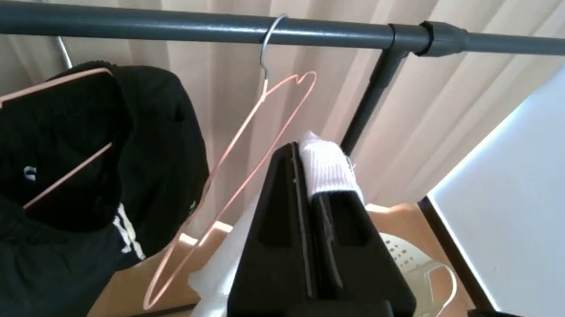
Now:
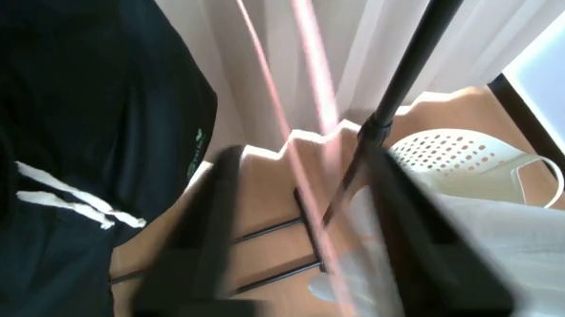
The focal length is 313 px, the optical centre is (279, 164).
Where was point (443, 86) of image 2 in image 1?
[383, 201]
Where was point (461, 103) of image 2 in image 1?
[395, 214]
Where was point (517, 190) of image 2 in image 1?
[428, 290]
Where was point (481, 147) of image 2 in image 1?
[403, 251]
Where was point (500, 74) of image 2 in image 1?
[425, 196]
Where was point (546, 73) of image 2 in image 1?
[455, 201]
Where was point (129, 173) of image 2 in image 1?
[144, 220]
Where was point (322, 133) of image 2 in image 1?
hidden
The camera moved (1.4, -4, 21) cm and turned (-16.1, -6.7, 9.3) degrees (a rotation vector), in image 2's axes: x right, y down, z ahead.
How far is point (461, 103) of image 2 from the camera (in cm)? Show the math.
Same point in image 1: (395, 214)
Lens distortion: small
With the camera's turn undone = (395, 214) rotated by (16.1, 6.7, -9.3) degrees = (439, 102)
Parallax in x = 439 - 461 = -22 px
Pixels from centre = 439 - 279 = 160 px
Depth = (focal length * move right - pixels from centre * move ahead) / parallax = (313 * 1.4 - 160 * 21) / (-22) = (438.2 - 3360) / (-22) = -2921.8 / (-22) = 132.8 cm
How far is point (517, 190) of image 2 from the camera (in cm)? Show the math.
Same point in image 1: (428, 290)
Lens distortion: small
With the camera's turn undone = (428, 290) rotated by (16.1, 6.7, -9.3) degrees = (477, 173)
Parallax in x = 477 - 517 = -40 px
Pixels from centre = 477 - 279 = 198 px
Depth = (focal length * move right - pixels from centre * move ahead) / parallax = (313 * 1.4 - 198 * 21) / (-40) = (438.2 - 4158) / (-40) = -3719.8 / (-40) = 93.0 cm
